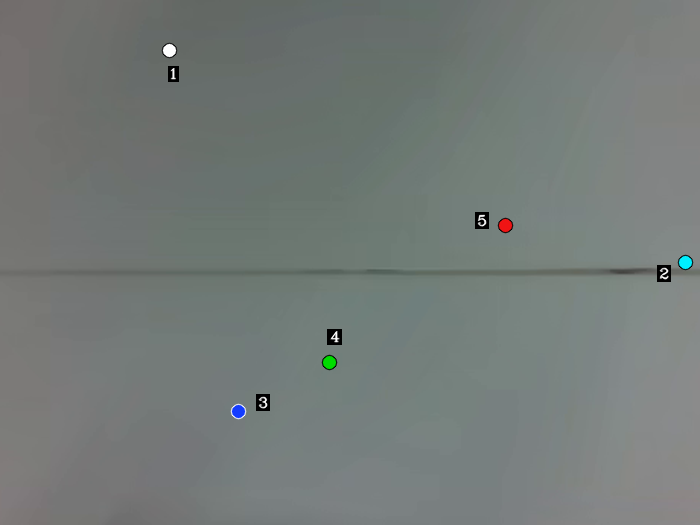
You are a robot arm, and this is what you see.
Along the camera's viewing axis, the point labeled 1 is 69 cm out.
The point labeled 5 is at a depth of 40 cm.
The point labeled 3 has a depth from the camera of 39 cm.
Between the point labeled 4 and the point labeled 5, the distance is 10 cm.
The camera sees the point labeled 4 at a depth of 39 cm.
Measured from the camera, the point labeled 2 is 35 cm away.
